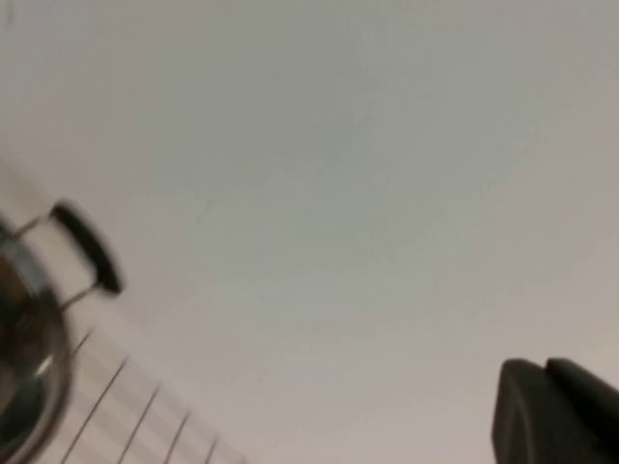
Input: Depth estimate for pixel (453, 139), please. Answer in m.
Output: Maybe 0.468m.
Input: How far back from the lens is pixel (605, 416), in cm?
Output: 9.3cm or so.
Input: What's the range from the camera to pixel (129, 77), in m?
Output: About 0.484m from the camera.
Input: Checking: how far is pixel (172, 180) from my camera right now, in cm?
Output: 52.4cm from the camera.
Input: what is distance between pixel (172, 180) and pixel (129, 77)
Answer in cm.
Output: About 9.2cm apart.
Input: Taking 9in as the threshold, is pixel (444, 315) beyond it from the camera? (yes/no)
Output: Yes
